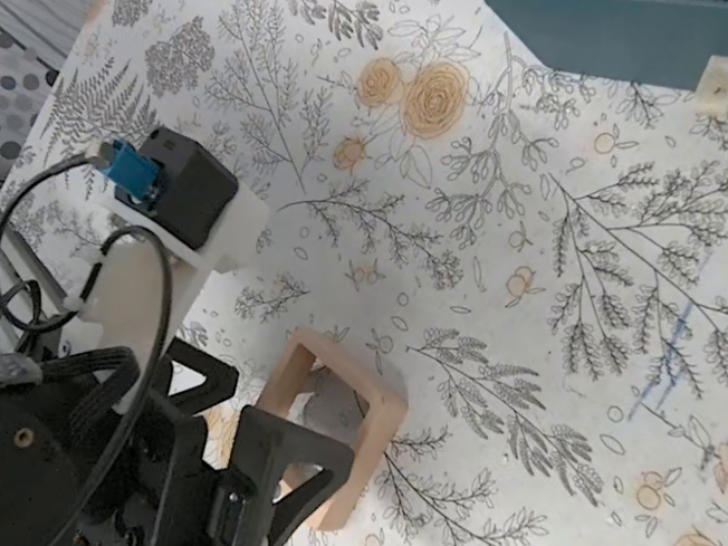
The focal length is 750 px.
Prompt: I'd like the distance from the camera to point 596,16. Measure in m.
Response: approx. 0.287 meters

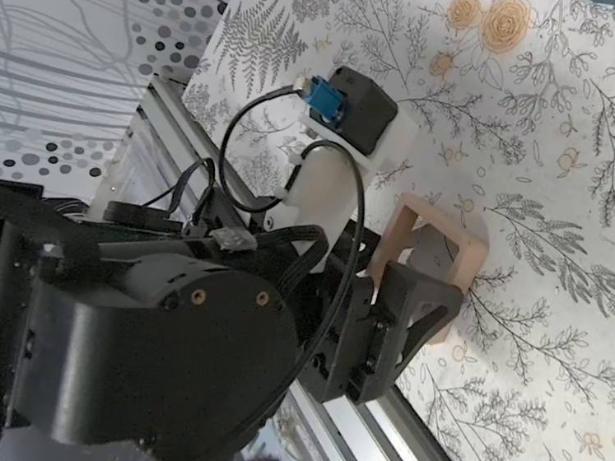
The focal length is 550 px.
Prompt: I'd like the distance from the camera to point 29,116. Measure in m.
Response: approx. 0.719 meters

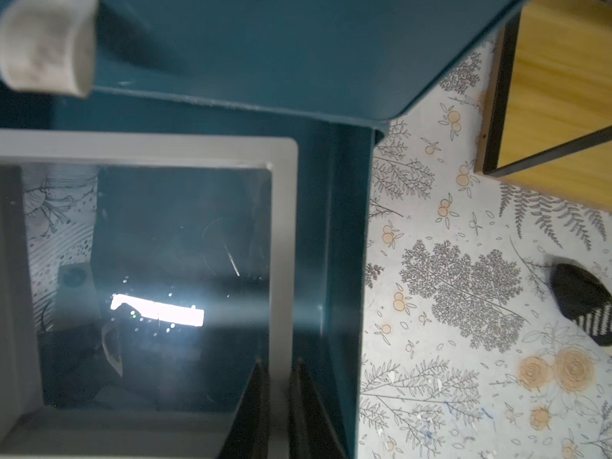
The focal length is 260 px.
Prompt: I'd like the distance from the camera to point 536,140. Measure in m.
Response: approx. 0.278 meters

